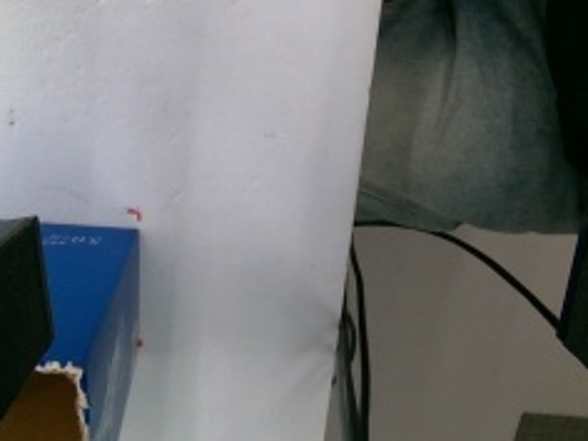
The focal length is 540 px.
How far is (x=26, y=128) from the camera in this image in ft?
1.062

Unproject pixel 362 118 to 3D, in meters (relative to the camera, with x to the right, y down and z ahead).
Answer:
(0.043, -0.066, 0.353)

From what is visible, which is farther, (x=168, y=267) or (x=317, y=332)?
(x=317, y=332)

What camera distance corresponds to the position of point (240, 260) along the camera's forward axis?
370 millimetres

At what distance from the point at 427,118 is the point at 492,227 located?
0.128m

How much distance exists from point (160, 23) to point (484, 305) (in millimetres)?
1006

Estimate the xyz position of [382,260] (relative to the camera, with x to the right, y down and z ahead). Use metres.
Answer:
(0.172, 0.079, 1.082)

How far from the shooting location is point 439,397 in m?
1.219

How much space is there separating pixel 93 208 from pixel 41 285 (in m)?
0.265

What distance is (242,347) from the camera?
1.283 ft

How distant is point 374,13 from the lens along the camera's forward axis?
13.18 inches

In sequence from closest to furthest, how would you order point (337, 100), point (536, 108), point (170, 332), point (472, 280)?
point (337, 100), point (170, 332), point (536, 108), point (472, 280)

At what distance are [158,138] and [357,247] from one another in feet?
2.502

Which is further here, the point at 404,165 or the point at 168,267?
the point at 404,165

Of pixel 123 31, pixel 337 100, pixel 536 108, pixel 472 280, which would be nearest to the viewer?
pixel 123 31

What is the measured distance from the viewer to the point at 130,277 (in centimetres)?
32.1

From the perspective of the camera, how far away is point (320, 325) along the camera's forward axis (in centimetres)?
39.5

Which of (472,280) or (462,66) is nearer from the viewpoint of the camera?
(462,66)

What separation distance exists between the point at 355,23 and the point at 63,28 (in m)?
0.175

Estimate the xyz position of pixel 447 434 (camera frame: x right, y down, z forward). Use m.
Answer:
(0.349, 0.491, 1.258)

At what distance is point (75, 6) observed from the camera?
0.308m

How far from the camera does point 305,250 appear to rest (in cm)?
37.5

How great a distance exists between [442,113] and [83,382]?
13.24 inches
